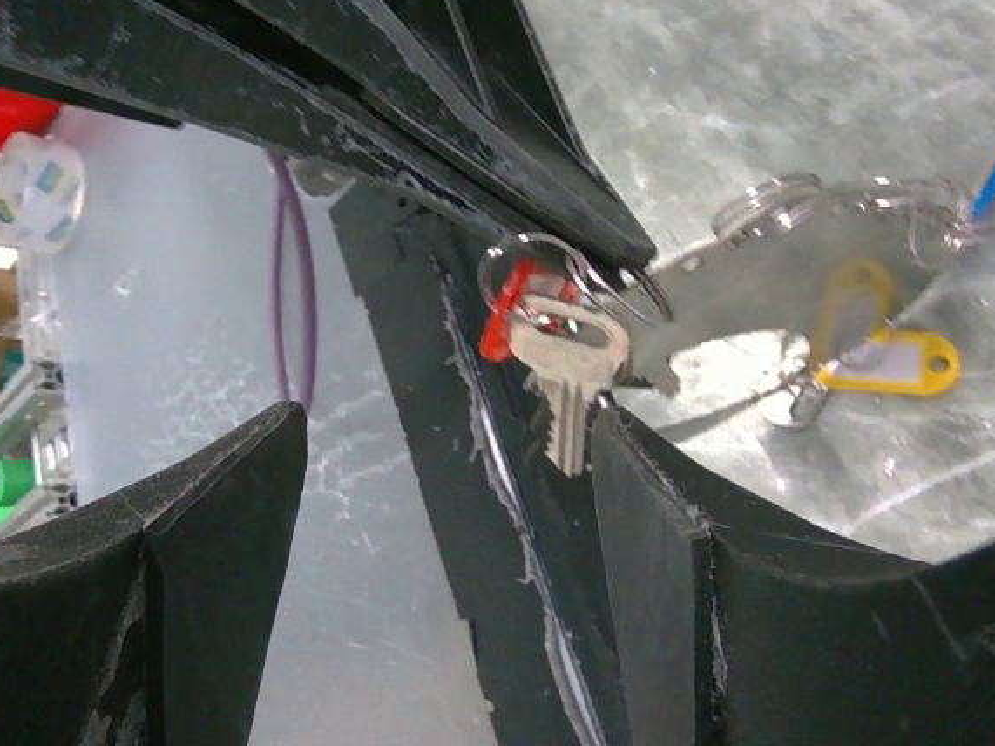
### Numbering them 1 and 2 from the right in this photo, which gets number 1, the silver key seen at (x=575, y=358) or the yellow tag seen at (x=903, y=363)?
The yellow tag

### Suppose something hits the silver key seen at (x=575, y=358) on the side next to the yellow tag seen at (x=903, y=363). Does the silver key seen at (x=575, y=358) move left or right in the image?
Left

